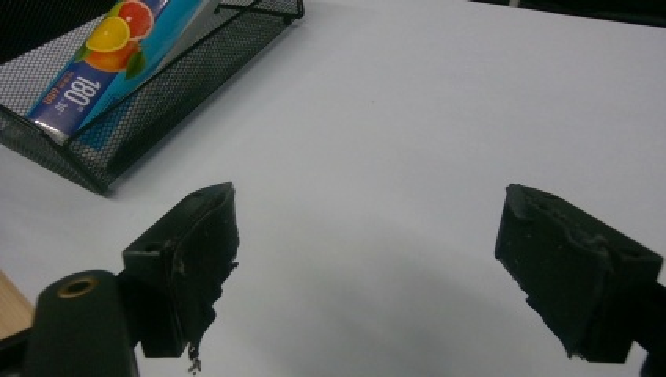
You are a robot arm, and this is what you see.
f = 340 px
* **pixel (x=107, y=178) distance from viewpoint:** 270 mm
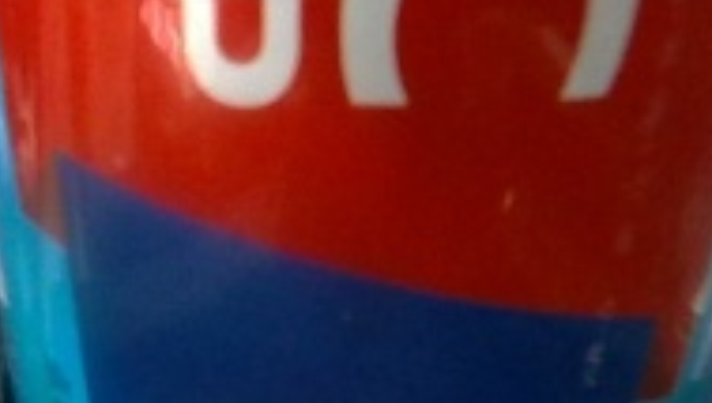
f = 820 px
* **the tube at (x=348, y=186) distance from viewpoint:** 48 mm
